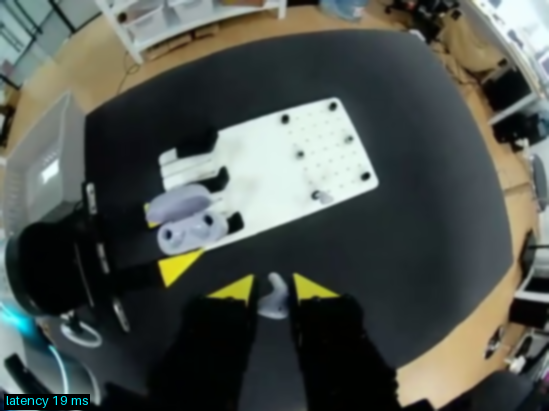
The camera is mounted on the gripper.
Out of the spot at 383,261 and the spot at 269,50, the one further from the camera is the spot at 269,50.
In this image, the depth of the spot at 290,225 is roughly 29.4cm.
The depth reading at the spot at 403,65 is 33.7cm.
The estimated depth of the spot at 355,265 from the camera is 28.9cm.
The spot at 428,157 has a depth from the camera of 31.1cm.
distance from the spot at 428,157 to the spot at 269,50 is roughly 34.9cm
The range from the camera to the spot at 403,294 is 28.2cm.
